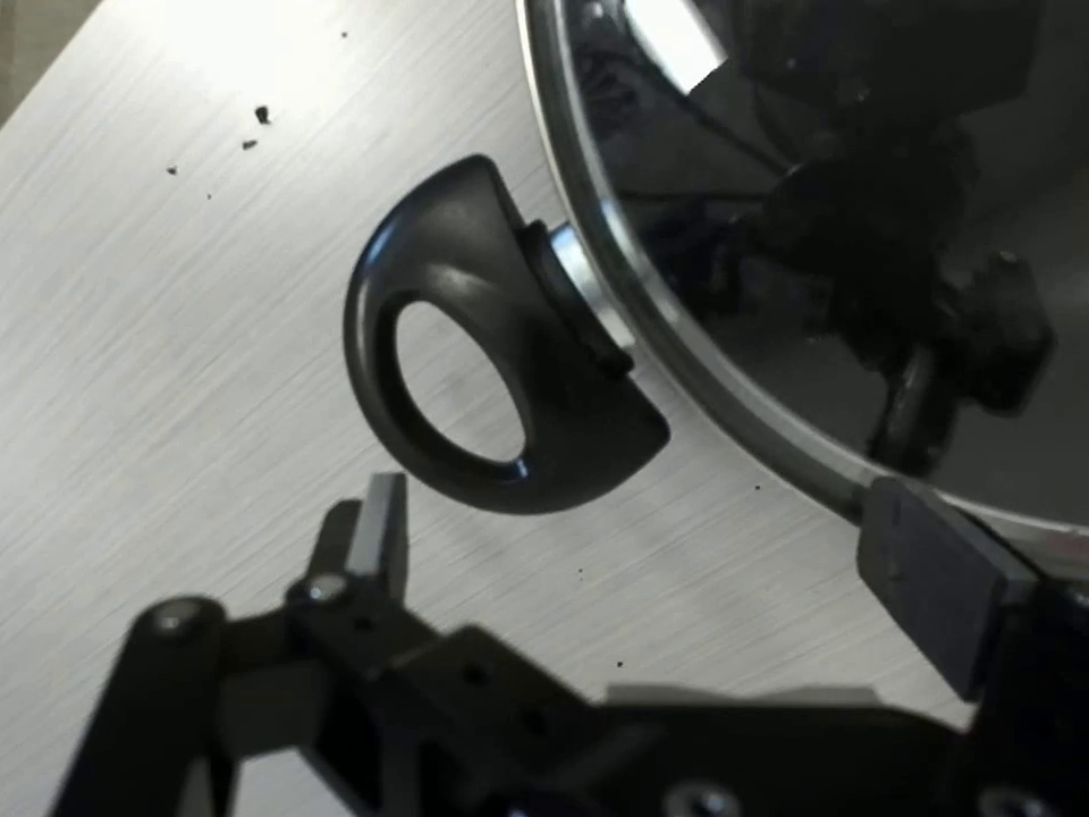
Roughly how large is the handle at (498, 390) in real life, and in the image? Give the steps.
Actual span ≈ 7.8 cm
Opposite edges: (387, 216), (573, 507)
Apparent span = √((573 - 387)² + (507 - 216)²) = 345 px
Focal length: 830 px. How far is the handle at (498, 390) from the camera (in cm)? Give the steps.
Distance = focal length · actual span / apparent span = 830 · 7.8 / 345 = 18.8 cm
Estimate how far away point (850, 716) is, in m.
0.095
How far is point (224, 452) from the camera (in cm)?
33.9
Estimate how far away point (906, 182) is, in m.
0.165
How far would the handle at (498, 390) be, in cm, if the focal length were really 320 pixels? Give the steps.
Distance = focal length · actual span / apparent span = 320 · 7.8 / 345 = 7.2 cm
